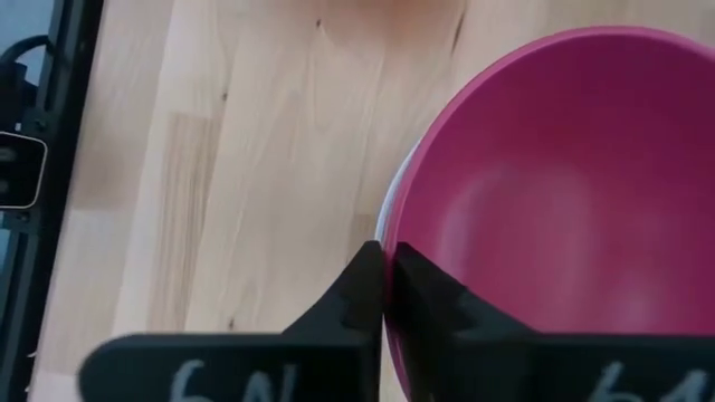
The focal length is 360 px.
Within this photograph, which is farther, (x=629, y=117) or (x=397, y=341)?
(x=629, y=117)

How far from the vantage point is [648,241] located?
0.477 ft

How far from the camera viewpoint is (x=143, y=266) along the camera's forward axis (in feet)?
0.762

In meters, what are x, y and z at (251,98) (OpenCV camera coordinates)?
(-0.067, -0.064, 0.229)

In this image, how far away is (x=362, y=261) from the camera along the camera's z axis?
0.089 m

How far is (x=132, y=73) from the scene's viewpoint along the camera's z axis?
0.764ft

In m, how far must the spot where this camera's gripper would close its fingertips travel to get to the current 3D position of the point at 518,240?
0.067

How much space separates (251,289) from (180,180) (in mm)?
84

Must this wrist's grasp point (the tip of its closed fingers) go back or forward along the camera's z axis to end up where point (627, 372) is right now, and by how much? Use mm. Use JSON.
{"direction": "back", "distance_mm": 75}

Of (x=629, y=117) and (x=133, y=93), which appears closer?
(x=629, y=117)

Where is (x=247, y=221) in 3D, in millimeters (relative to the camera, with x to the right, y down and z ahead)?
(-69, 14, 229)

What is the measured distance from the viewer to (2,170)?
7.71 inches

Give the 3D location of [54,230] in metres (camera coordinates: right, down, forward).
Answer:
(-0.198, 0.020, 0.233)

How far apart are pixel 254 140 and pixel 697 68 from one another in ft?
0.682

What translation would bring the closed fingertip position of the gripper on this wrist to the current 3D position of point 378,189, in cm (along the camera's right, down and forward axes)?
(0.3, -2.5, 11.6)

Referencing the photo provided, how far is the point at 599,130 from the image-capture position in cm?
13.6

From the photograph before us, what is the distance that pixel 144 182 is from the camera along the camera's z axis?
0.763 feet

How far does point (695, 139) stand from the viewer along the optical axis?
0.128 m

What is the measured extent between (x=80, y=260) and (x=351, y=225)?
18.0 cm

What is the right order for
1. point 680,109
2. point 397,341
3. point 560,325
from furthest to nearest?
point 560,325
point 680,109
point 397,341

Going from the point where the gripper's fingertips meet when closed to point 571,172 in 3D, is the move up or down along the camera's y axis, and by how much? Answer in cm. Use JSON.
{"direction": "up", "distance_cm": 2.9}

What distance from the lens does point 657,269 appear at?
14.5cm

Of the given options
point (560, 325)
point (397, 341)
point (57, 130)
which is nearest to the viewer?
point (397, 341)

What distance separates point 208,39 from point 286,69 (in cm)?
5.5

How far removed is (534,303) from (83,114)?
285 mm

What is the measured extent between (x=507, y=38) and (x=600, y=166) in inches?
4.59

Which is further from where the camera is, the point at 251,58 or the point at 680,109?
the point at 251,58
